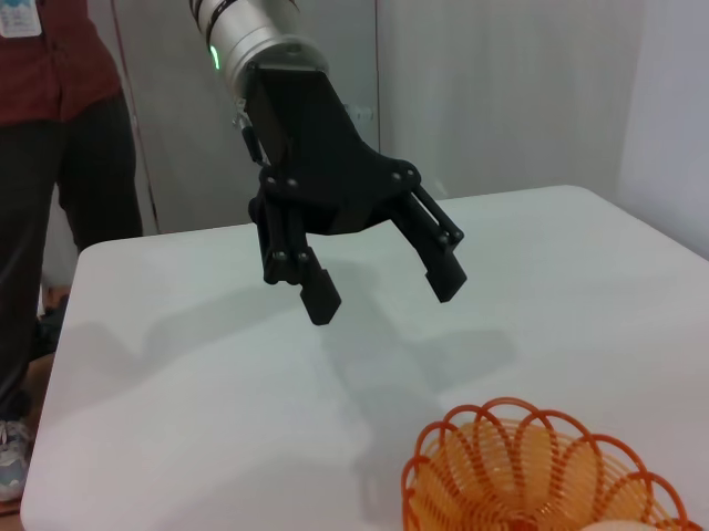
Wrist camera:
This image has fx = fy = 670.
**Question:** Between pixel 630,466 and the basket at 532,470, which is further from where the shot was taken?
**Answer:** pixel 630,466

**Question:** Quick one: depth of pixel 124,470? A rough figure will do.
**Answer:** 43 cm

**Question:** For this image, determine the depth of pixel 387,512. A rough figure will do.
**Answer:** 40 cm

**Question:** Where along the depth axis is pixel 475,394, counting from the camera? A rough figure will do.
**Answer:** 50 cm

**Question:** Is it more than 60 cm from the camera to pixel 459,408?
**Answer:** no

